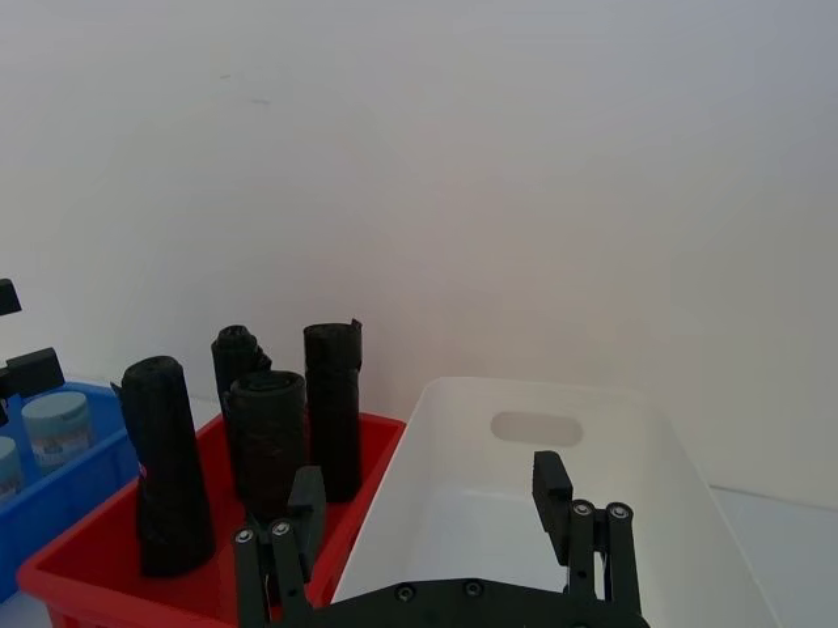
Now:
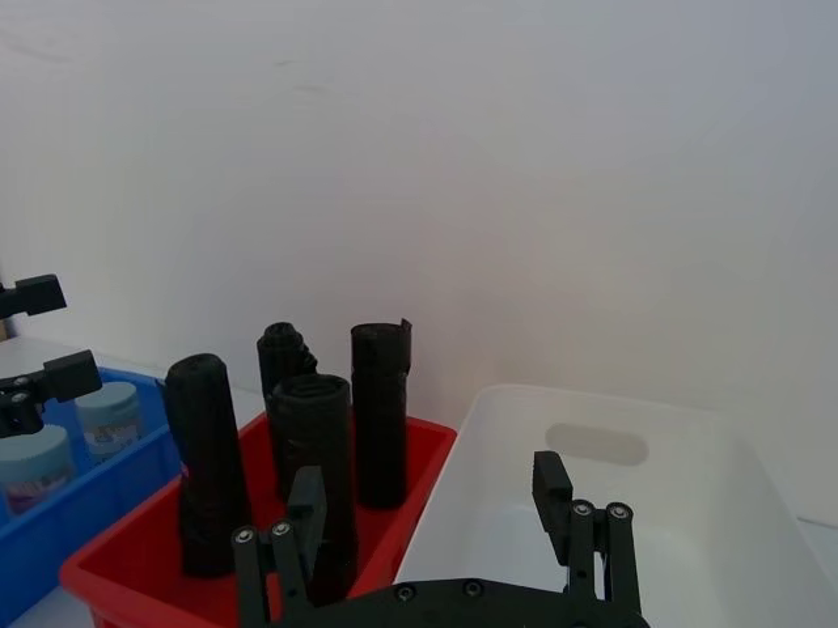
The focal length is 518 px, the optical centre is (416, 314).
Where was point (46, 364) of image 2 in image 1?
[9, 361]
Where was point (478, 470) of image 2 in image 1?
[429, 458]
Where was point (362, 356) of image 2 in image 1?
[314, 355]
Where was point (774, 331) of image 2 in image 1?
[689, 319]
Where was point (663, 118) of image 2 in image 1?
[586, 129]
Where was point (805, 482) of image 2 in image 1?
[720, 453]
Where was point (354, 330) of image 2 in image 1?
[306, 330]
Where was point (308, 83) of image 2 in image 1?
[255, 92]
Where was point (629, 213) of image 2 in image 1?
[559, 215]
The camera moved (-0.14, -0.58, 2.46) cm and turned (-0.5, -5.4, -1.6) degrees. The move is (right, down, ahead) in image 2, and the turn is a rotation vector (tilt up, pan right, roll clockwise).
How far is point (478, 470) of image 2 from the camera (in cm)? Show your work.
Same point in image 1: (429, 458)
Lens distortion: small
Without the rotation = (429, 458) rotated by (0.5, 5.4, 1.6) degrees = (474, 455)
Disparity in y = 455 − 470 = -15 px
Pixels from centre = 455 − 314 = 141 px
Depth = (focal length × move down − pixels from centre × move ahead) ÷ disparity = (518 × (-0.58) − 141 × 2.46) ÷ (-15) = (-300.44 − 346.86) ÷ (-15) = -647.3 ÷ (-15) = 43.2 cm
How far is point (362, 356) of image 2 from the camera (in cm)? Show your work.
Same point in image 1: (314, 355)
Lens distortion: small
Without the rotation = (314, 355) rotated by (0.5, 5.4, 1.6) degrees = (363, 348)
Disparity in y = 348 − 356 = -8 px, too small to triangulate
Estimated depth ≈ 40.1 cm
